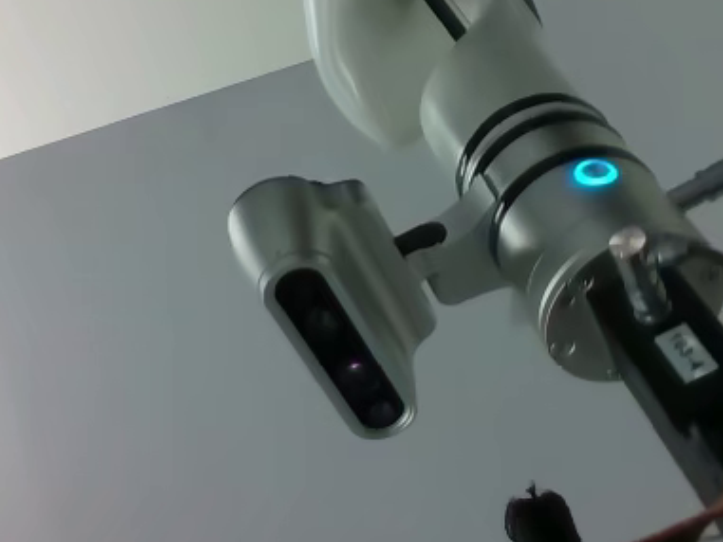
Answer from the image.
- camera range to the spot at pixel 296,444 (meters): 0.829
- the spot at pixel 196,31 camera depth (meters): 1.984
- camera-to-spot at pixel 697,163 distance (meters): 0.755
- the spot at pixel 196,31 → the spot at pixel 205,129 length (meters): 1.250
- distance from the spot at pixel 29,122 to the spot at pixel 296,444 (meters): 1.455
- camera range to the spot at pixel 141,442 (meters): 0.843
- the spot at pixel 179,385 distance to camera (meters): 0.829
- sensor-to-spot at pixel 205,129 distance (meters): 0.789
